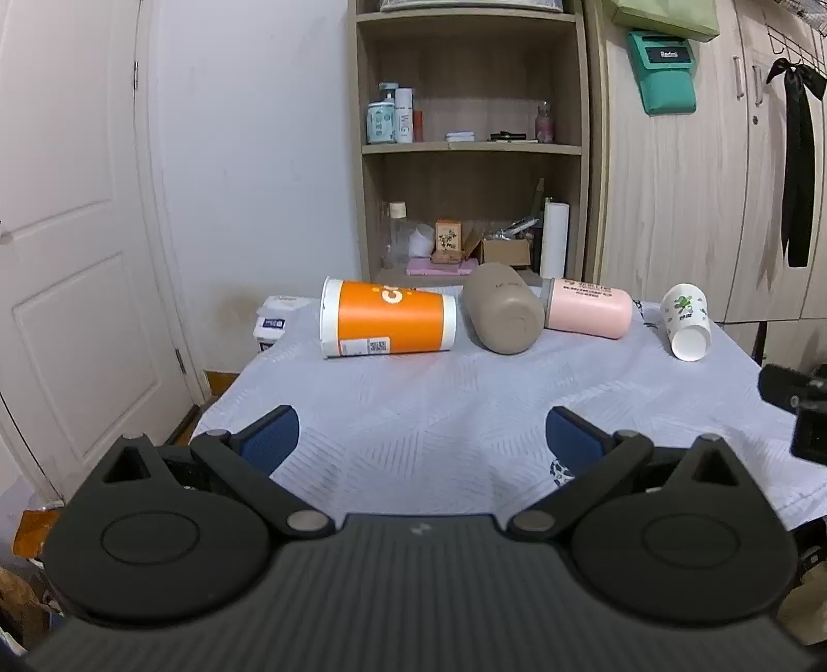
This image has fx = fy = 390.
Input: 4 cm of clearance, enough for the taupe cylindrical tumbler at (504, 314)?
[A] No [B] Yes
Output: A
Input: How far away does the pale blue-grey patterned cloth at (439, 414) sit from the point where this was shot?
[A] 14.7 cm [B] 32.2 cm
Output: B
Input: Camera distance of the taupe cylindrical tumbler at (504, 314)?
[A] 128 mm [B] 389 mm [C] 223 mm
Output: B
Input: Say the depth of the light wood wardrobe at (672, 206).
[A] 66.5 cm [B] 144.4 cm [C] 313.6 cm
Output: A
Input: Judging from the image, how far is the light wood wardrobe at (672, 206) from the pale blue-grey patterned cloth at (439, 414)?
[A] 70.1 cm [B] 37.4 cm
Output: A
